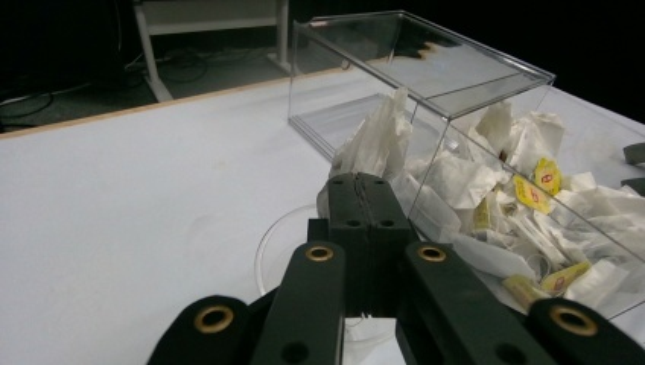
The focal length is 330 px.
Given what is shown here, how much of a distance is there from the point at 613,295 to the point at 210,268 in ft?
0.828

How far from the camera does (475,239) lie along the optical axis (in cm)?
23.3

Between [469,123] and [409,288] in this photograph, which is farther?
[469,123]

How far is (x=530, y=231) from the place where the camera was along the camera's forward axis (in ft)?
0.718

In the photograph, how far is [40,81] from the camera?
1.422 m

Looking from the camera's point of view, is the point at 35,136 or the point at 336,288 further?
the point at 35,136

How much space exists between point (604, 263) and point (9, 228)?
15.64 inches

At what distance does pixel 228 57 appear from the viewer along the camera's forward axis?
1.990 m

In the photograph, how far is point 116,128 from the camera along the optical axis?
1.104 feet

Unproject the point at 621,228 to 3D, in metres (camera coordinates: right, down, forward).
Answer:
(0.203, 0.031, 0.222)

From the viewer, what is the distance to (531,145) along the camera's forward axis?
0.273 meters

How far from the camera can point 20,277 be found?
212 mm

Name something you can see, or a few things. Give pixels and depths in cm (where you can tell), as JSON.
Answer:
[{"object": "crumpled bag", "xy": [378, 140], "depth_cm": 14.5}, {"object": "clear dish", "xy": [276, 241]}, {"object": "clear box", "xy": [457, 72]}]

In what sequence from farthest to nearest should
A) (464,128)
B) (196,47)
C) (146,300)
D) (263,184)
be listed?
(196,47) → (263,184) → (464,128) → (146,300)

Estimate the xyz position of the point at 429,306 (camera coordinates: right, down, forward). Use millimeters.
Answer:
(20, 23, 60)

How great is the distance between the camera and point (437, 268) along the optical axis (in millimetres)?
67

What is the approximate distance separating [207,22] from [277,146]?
158.9 cm

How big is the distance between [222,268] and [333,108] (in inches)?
6.63
